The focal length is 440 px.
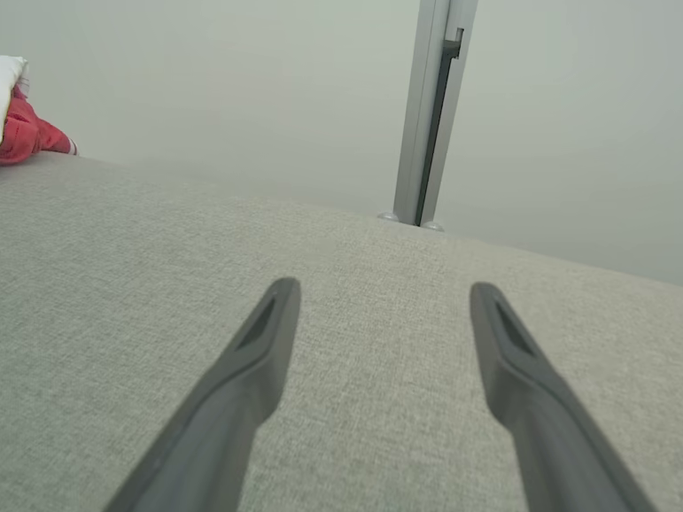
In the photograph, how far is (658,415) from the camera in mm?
173

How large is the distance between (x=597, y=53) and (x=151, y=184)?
0.494 metres

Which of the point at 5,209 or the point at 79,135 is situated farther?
the point at 79,135

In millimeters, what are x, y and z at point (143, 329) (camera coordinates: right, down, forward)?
(-90, 34, 207)

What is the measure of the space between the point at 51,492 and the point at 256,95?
60.5 cm

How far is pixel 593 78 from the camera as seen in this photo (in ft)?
1.597

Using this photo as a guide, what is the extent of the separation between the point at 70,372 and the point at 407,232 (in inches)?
9.21

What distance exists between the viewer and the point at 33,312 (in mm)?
215

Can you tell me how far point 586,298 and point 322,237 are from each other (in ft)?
0.592

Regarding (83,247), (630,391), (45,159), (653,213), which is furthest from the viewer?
(653,213)

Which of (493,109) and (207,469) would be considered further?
(493,109)

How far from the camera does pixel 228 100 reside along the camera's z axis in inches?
26.74

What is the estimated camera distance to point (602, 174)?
524mm

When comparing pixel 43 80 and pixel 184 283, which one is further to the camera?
pixel 43 80

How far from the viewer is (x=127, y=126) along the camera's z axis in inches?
30.45

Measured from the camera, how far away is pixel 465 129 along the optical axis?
0.571 m

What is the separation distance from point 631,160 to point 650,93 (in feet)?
0.261

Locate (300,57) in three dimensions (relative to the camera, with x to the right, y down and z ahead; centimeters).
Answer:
(-5.5, -27.2, 61.0)

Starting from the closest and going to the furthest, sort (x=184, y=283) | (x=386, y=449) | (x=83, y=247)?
(x=386, y=449) → (x=184, y=283) → (x=83, y=247)

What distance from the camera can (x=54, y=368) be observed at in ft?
0.607

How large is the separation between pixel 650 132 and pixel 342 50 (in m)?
0.400

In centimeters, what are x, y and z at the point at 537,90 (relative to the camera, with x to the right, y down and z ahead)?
(24.0, -20.4, 51.7)

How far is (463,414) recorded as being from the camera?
17.1 cm
